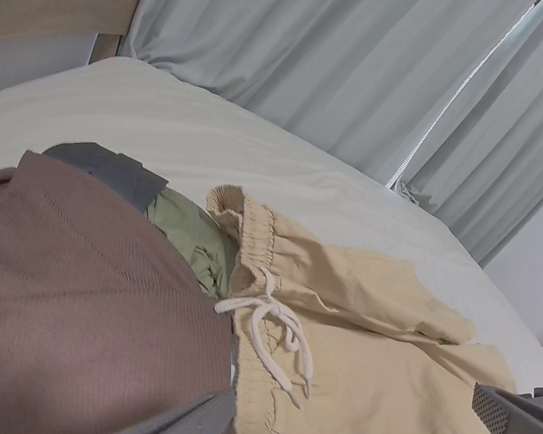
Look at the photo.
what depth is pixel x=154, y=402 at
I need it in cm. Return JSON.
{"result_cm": 11.9}

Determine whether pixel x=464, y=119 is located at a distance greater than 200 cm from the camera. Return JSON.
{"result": false}

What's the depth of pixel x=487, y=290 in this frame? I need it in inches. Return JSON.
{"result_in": 29.6}

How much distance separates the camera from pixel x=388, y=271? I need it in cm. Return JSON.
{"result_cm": 44.6}

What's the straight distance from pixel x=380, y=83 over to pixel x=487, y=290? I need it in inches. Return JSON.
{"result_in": 41.0}

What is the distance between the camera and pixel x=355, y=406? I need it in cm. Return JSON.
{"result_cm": 18.3}

